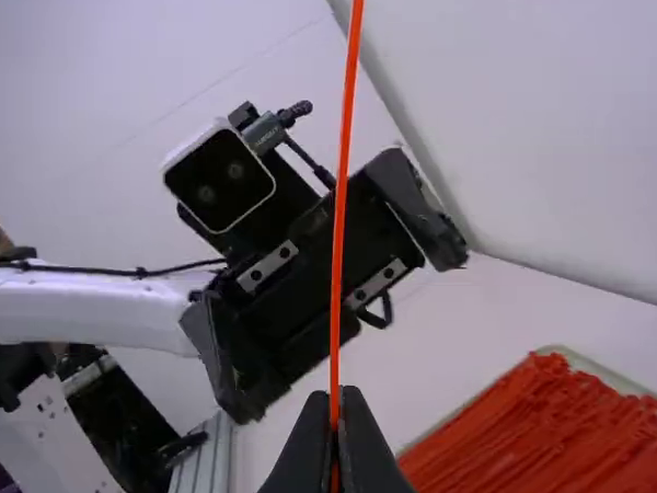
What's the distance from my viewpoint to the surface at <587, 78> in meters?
0.485 m
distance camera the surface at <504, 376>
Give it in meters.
0.581 m
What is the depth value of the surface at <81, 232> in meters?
0.843 m
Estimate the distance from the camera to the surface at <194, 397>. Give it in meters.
0.927 m
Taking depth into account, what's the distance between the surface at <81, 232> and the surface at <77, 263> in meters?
0.062 m
